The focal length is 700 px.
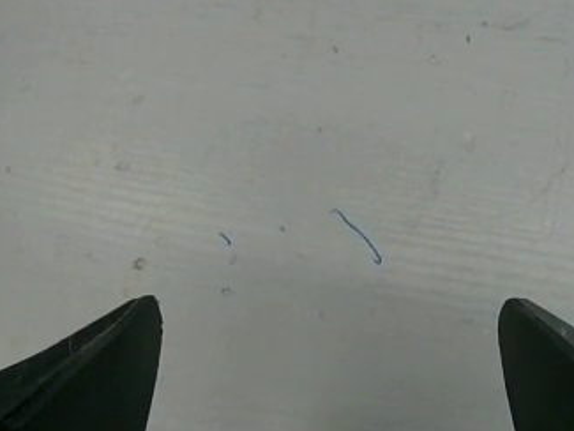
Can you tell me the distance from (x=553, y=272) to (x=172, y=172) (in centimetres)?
13.2

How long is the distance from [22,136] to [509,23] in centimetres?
17.7

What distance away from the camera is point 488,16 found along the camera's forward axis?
0.237 m

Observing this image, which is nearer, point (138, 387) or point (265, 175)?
point (138, 387)

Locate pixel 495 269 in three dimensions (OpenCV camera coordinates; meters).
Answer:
(0.067, 0.017, 0.218)

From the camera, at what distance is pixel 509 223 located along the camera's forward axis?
0.723 ft

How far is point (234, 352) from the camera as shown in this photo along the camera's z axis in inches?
8.92

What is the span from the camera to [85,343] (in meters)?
0.116

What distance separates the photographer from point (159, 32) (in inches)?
10.13

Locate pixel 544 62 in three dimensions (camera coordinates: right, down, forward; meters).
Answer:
(0.087, -0.052, 0.230)

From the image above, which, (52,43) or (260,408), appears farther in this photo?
(52,43)

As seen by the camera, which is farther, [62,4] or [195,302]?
[62,4]

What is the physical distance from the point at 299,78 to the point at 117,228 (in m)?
0.081

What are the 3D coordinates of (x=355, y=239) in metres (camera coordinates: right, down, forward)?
(0.023, 0.008, 0.228)

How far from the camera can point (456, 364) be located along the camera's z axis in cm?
21.4

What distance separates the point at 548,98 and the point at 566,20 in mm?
29

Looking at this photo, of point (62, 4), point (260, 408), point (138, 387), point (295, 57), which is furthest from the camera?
point (62, 4)

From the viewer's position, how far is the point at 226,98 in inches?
9.72

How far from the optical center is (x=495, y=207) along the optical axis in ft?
0.729

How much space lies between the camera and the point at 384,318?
221mm

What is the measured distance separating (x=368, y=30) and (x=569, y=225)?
0.096m

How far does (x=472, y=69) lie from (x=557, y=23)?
0.033 meters

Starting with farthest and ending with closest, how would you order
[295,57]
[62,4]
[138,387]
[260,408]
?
1. [62,4]
2. [295,57]
3. [260,408]
4. [138,387]
